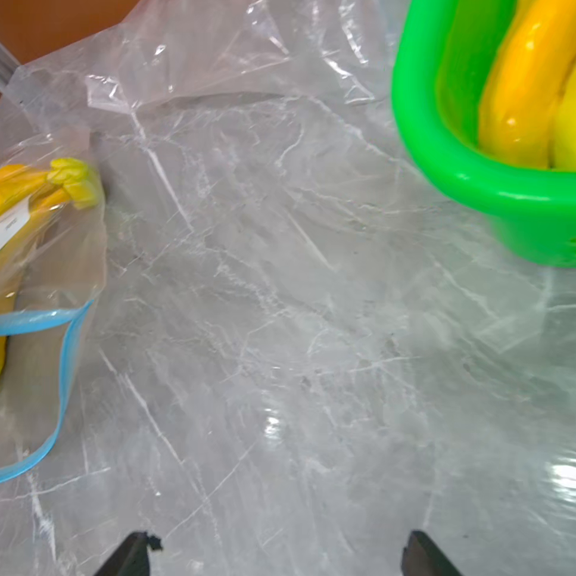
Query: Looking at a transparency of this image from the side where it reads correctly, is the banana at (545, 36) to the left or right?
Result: right
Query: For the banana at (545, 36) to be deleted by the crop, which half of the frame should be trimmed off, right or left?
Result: right
